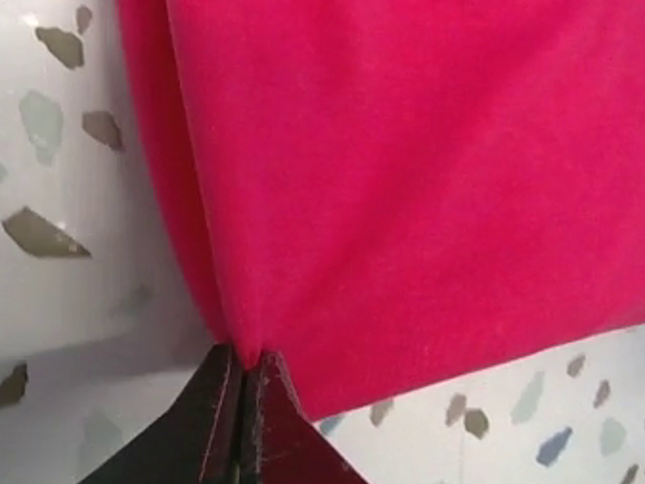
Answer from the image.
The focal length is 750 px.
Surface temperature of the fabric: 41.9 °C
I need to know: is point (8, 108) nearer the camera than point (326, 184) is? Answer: yes
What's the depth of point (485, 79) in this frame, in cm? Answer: Its depth is about 19.1 centimeters.
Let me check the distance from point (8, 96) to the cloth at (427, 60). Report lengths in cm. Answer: The distance is about 9.7 centimeters.
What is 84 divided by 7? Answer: 84 divided by 7 is 12.
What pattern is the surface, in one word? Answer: terrazzo
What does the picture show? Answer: A dark gripper is at the edge of a bright pinkish-red piece of fabric on a pale surface with scattered coloured chips.
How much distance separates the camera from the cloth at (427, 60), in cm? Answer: It's roughly 18.1 centimeters from the lens.
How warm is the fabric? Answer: 41.9 °C
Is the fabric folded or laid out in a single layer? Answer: folded
